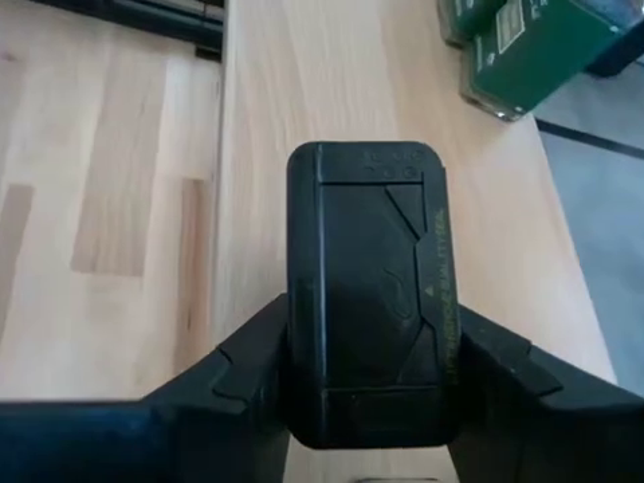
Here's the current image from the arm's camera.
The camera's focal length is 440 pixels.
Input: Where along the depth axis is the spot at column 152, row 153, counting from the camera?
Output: about 13 inches
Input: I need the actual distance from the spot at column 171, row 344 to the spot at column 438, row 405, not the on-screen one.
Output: about 9 inches
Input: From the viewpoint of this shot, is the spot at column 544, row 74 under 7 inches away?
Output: no
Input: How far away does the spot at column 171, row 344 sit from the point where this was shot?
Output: about 11 inches
